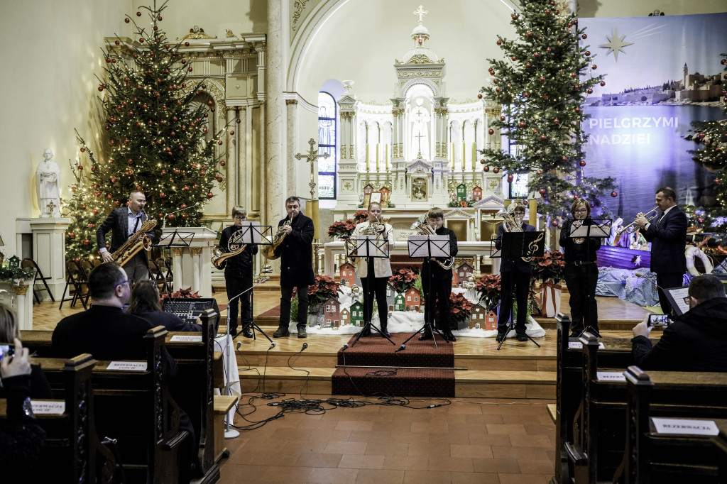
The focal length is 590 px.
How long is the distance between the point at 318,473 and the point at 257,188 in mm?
10538

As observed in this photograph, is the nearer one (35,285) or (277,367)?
(277,367)

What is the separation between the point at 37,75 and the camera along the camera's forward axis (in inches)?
427

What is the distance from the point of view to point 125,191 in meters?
11.6

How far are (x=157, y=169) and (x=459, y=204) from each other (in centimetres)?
640

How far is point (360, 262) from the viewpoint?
6.91 metres

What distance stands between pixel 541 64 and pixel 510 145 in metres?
4.30

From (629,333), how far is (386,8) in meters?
10.8

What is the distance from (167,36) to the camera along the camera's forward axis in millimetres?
14320

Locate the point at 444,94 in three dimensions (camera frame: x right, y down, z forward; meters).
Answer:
(1.97, -3.58, 14.31)

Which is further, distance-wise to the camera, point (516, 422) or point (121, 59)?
point (121, 59)

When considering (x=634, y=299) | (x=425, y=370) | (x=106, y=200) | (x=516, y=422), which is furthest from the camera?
(x=106, y=200)

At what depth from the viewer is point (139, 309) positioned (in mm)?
3783

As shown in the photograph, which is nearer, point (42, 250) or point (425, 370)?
point (425, 370)

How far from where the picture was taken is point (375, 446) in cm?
432

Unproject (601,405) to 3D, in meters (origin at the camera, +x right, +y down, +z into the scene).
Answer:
(1.21, 0.83, 2.99)

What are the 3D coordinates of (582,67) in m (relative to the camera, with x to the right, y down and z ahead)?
(3.86, -3.08, 10.42)

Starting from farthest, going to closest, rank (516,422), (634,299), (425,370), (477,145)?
(477,145)
(634,299)
(425,370)
(516,422)

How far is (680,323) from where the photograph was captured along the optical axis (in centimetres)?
297

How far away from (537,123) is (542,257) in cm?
362

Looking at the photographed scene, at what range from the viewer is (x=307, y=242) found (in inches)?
268

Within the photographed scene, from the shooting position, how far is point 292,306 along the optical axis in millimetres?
7574

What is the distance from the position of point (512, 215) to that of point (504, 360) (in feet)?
5.83
